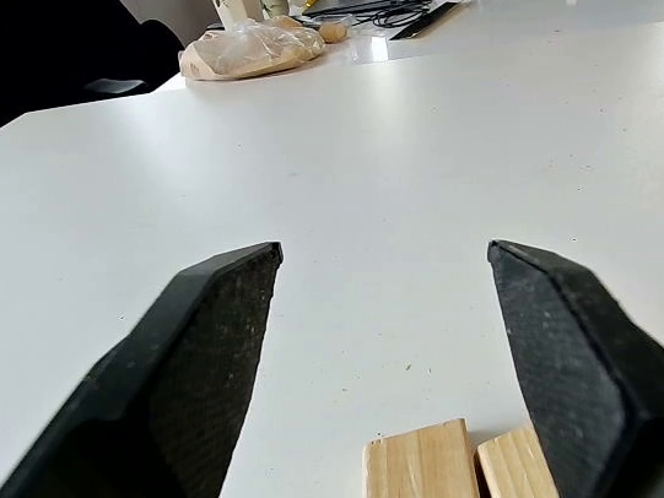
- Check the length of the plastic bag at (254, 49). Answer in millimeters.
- 236 mm
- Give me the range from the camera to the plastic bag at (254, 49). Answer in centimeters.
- 57.4 cm
